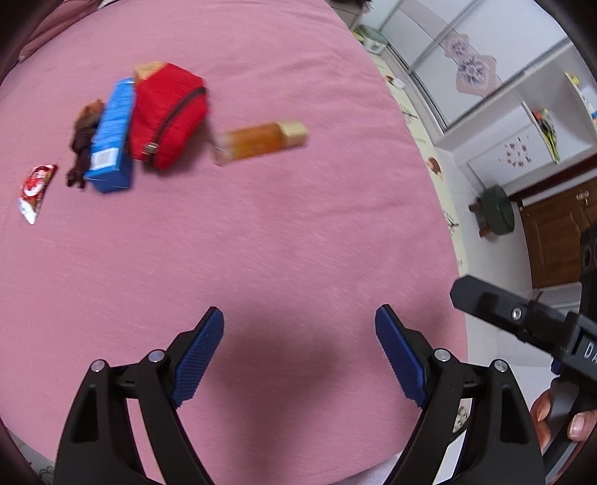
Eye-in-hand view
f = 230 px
Distance of the spot at pixel <187, 260> from the lens? -> Approx. 214 mm.
Distance of the spot at pixel <390, 195> from the lens? -> Approx. 308 mm.
Distance of the spot at pixel <317, 157> from the lens? -> Approx. 283 mm.
Distance of the spot at pixel <439, 182> from the lens? -> Approx. 1124 mm.
Distance of the spot at pixel <228, 295> from the lens? -> Approx. 219 mm.
Distance of the spot at pixel <416, 244> from the lens? -> Approx. 305 mm.
